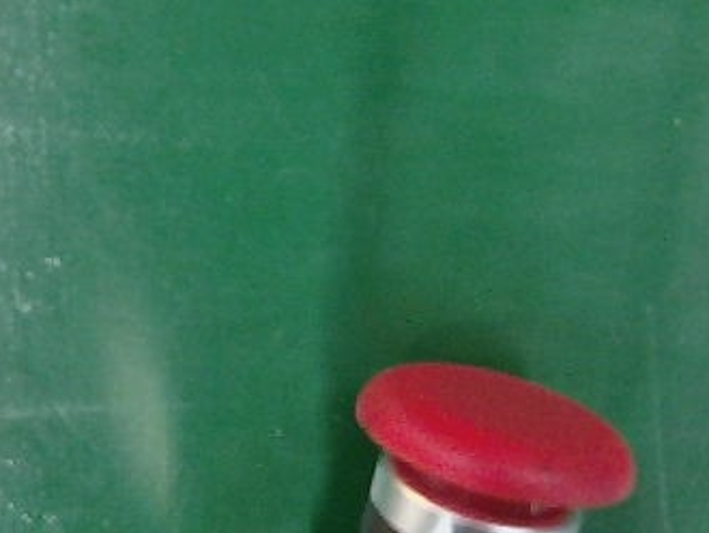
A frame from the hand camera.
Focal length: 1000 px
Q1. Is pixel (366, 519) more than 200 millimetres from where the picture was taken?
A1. Nope.

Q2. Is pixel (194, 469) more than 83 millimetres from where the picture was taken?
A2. Yep.

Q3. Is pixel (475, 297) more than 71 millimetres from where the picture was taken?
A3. Yep.

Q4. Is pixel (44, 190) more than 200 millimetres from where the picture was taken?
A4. Nope.

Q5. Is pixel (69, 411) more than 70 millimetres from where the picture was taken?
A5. Yep.

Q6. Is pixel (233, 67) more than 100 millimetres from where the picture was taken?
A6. Yep.

